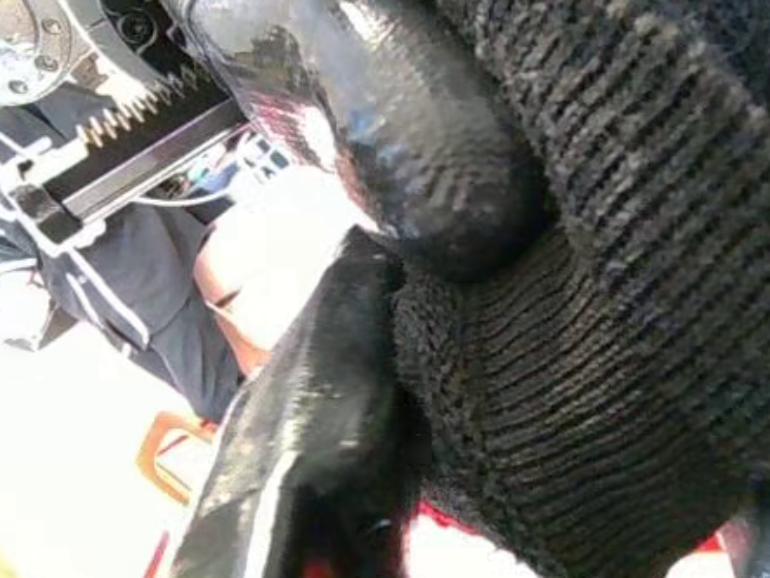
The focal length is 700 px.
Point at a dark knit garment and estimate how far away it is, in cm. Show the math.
Pixel: (609, 387)
Opposite edges: (408, 384), (718, 54)
Size in pixels = √((718 − 408)² + (384 − 54)²) = 453 px
Real size ≈ 3.7 cm
Depth = focal length × real size ÷ size in pixels = 700 × 3.7 ÷ 453 = 5.7 cm
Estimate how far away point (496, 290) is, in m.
0.062
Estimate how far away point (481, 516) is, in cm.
6.0
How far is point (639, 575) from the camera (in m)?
0.060
